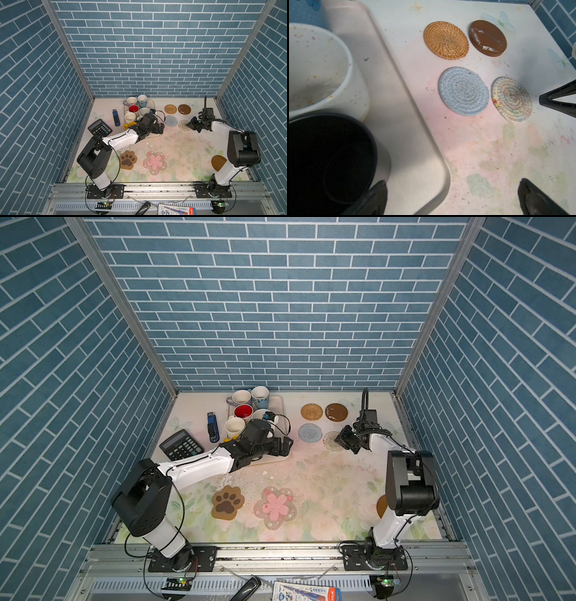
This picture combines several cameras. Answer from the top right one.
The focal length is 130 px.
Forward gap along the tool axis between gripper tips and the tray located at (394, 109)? 13.6 cm
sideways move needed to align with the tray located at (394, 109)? 9.3 cm left
